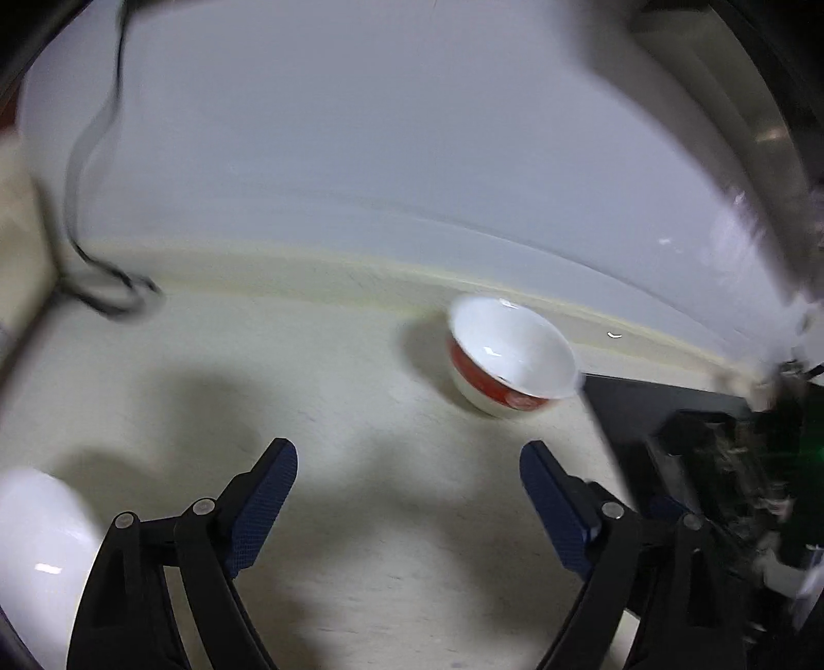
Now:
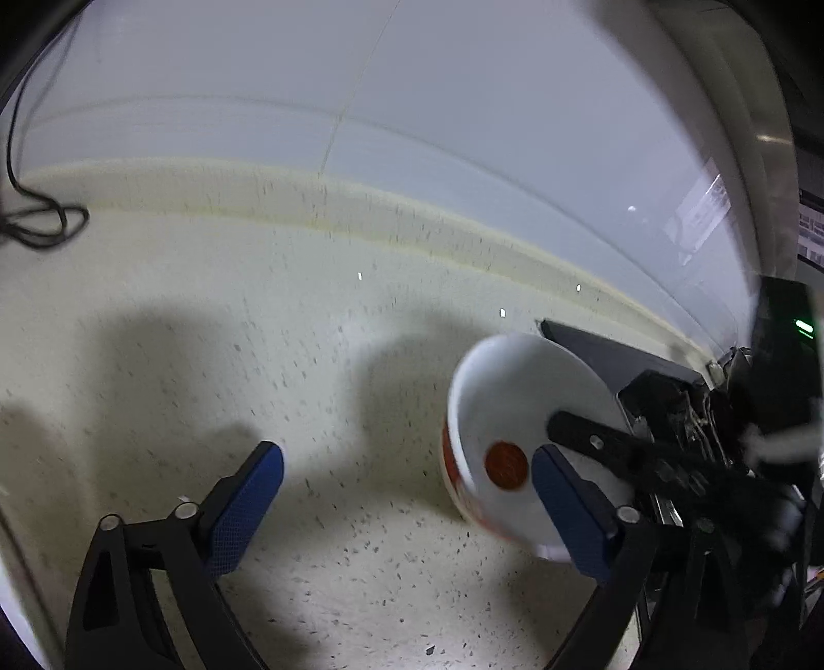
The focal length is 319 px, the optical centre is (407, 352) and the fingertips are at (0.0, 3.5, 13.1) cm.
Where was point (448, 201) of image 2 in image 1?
[482, 272]
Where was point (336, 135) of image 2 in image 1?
[375, 220]
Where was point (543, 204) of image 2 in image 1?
[571, 262]
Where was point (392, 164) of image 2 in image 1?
[428, 244]
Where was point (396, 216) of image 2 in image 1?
[438, 292]
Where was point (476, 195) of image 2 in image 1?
[506, 263]
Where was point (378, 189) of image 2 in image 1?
[417, 266]
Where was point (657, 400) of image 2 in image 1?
[686, 437]
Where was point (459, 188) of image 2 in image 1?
[490, 259]
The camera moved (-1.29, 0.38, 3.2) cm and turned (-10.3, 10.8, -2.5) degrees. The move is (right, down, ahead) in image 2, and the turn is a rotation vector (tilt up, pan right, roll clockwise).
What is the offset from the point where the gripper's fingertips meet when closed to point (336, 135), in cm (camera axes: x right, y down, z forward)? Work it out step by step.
Match in image 1: (375, 220)
Lens distortion: too large to triangulate
Estimated depth ≈ 19.5 cm
Right of the camera ≈ -5.4 cm
Down from the camera ≈ -16.3 cm
From the fingertips = (right, down, depth) - fingertips = (-5.4, -16.3, 19.5) - (0.0, 3.5, 13.1) = (-5.4, -19.8, 6.4) cm
Between the fingers? no
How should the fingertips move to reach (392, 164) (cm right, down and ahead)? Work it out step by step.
Match in image 1: (428, 244)
Lens distortion: too large to triangulate
Estimated depth ≈ 22.4 cm
Right of the camera ≈ -1.2 cm
Down from the camera ≈ -15.1 cm
From the fingertips = (right, down, depth) - fingertips = (-1.2, -15.1, 22.4) - (0.0, 3.5, 13.1) = (-1.2, -18.6, 9.3) cm
Between the fingers? no
